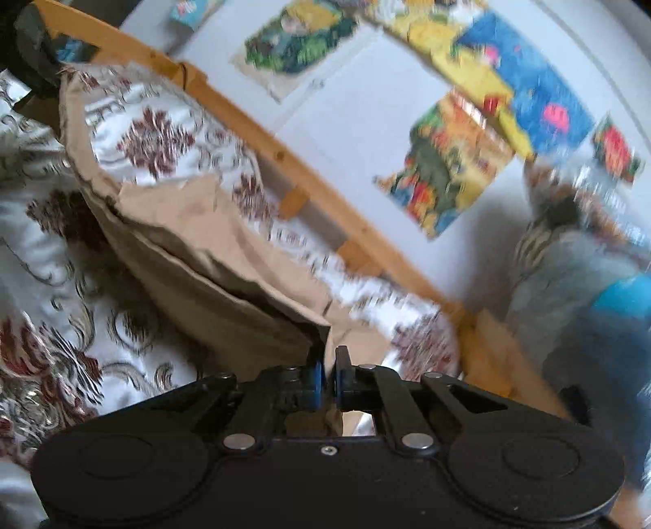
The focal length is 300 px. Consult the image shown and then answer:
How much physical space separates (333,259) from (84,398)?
622 mm

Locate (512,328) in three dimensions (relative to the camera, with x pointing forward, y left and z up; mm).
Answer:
(553, -387, -100)

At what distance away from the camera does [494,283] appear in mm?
779

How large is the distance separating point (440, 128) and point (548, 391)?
2.234 ft

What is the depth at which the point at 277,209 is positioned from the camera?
2.418 feet

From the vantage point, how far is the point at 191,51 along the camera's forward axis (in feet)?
2.38

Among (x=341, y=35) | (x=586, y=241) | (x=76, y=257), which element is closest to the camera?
(x=76, y=257)

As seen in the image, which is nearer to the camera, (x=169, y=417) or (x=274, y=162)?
(x=169, y=417)

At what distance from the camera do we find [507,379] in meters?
0.47

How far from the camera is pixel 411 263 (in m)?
0.74

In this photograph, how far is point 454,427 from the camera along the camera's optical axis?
0.205ft

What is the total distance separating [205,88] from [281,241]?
529 millimetres

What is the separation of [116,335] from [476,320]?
0.79m

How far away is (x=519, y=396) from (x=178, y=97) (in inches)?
36.93

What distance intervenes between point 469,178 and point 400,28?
0.49 metres

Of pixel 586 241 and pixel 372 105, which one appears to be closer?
pixel 586 241

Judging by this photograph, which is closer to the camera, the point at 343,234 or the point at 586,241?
the point at 586,241

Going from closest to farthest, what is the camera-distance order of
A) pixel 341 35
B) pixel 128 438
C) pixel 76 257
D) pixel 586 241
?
1. pixel 128 438
2. pixel 76 257
3. pixel 586 241
4. pixel 341 35

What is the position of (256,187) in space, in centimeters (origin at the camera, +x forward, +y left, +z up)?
(71.9, 18.2, 23.3)

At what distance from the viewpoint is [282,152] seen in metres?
0.72

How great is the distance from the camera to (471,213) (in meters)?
0.75

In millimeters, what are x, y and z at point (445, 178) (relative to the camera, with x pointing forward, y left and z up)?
(739, -311, 274)

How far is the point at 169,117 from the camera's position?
1.711 ft
